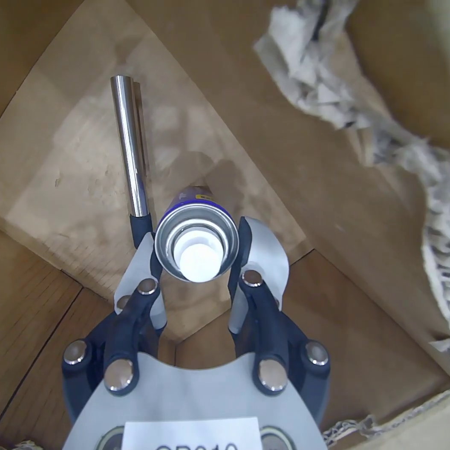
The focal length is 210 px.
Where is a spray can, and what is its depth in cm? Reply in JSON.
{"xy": [195, 235], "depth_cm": 9.0}
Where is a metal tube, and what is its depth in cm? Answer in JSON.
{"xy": [123, 89], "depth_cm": 13.9}
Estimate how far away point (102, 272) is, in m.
0.220
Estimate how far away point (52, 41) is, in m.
0.134
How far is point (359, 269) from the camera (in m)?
0.131
